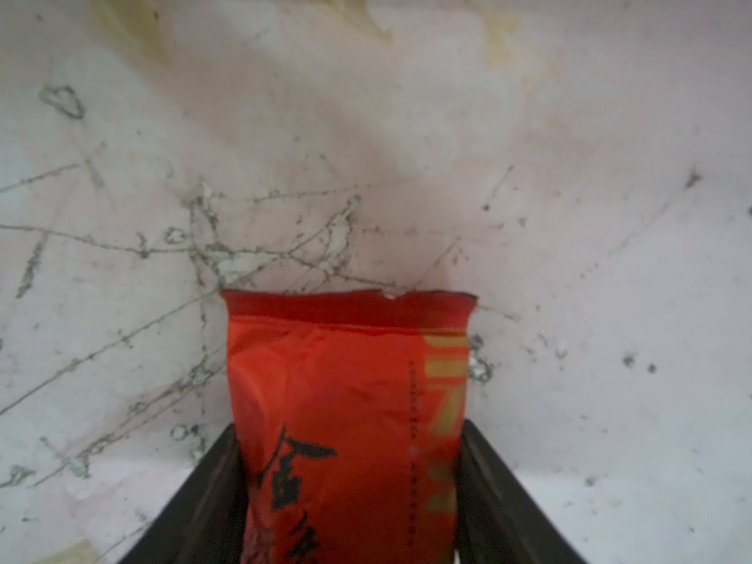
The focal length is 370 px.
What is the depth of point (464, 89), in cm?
8.1
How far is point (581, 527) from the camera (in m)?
0.105
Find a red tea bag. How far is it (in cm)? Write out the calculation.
Location: (346, 366)
Endpoints: (236, 431), (459, 432)
Span in the image = √((459 - 236)² + (432 - 431)²) = 223 px
True span ≈ 4.9 cm
Distance from the camera = focal length · true span / span in the image = 370 · 4.9 / 223 = 8.1 cm
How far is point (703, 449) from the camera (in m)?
0.099
